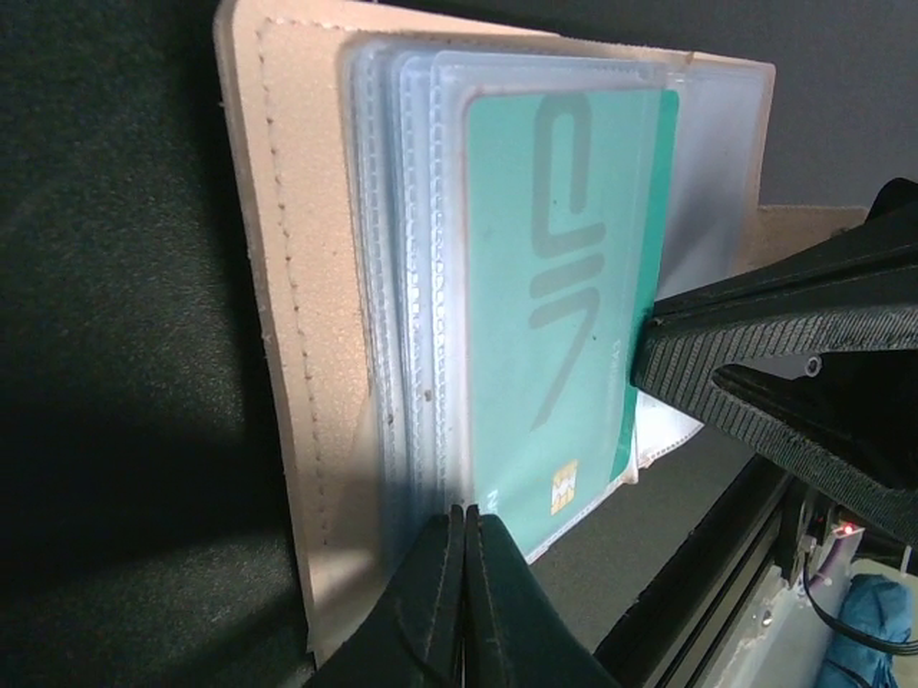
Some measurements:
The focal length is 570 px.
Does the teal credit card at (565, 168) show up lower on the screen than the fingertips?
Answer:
no
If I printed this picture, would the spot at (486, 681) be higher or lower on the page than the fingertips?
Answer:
lower
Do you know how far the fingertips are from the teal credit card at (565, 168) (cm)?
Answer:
6.4 cm
